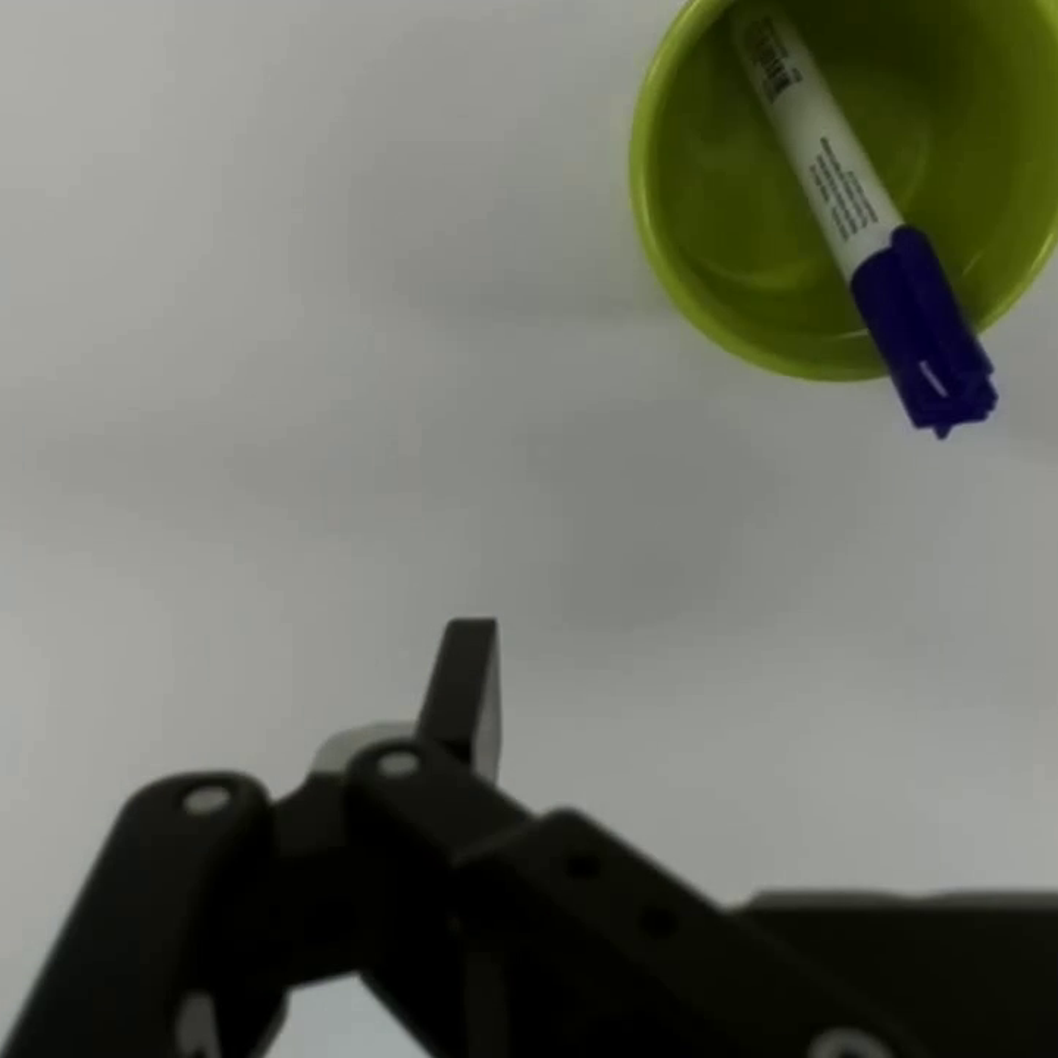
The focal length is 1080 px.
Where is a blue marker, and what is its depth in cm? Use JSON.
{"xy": [922, 335], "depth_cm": 21.2}
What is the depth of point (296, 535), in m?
0.34
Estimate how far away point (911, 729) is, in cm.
35.6
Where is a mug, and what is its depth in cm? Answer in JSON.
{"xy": [955, 71], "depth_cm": 25.1}
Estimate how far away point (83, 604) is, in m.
0.35
